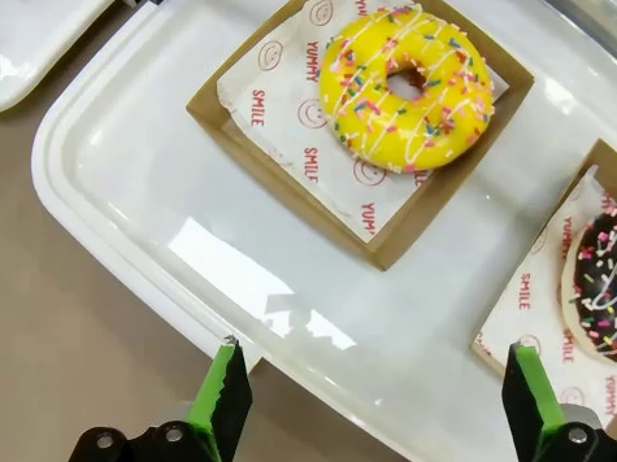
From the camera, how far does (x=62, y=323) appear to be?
0.807ft

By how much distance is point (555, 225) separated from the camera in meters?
0.238

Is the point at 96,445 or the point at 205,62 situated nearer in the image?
the point at 96,445

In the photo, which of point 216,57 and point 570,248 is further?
point 216,57

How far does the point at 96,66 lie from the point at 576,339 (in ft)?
1.042

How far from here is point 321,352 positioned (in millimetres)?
239

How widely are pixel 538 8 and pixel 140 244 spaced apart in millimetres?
290

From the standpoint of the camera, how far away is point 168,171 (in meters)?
0.250

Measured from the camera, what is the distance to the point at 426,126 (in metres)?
0.222

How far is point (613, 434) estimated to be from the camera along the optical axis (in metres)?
0.224

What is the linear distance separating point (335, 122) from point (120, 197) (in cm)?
12.4

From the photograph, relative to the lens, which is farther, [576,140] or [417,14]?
[576,140]

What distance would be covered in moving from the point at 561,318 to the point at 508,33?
0.184 metres

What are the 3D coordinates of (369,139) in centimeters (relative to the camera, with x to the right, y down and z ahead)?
(3.0, -4.5, 22.6)

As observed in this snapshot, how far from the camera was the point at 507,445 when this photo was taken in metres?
0.232

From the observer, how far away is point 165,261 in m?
0.242

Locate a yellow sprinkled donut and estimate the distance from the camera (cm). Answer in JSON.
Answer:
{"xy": [408, 87], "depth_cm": 25.0}

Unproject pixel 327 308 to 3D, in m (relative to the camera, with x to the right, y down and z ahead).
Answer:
(0.010, 0.040, 0.243)
